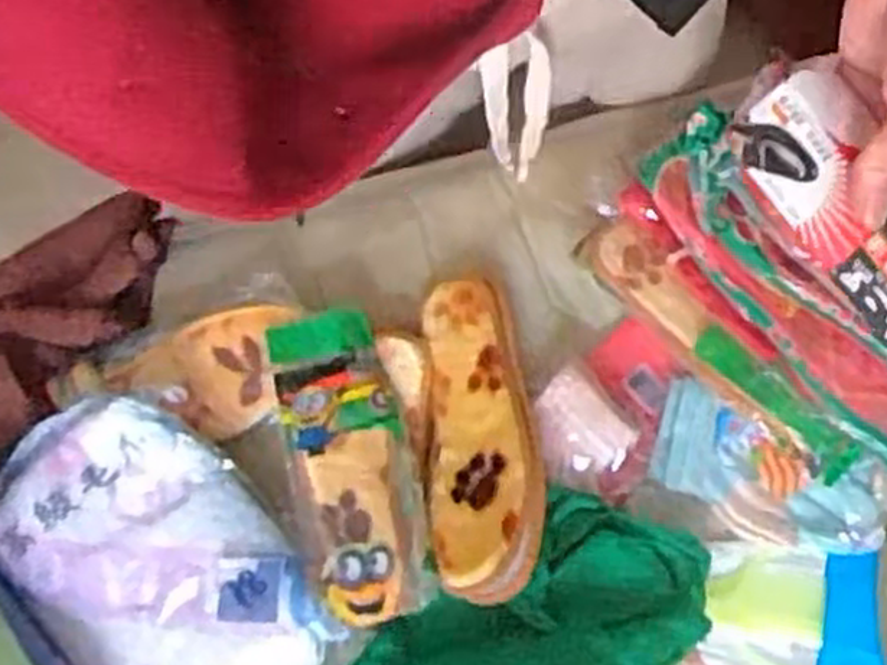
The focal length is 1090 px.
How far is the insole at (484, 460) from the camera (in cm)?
64.8
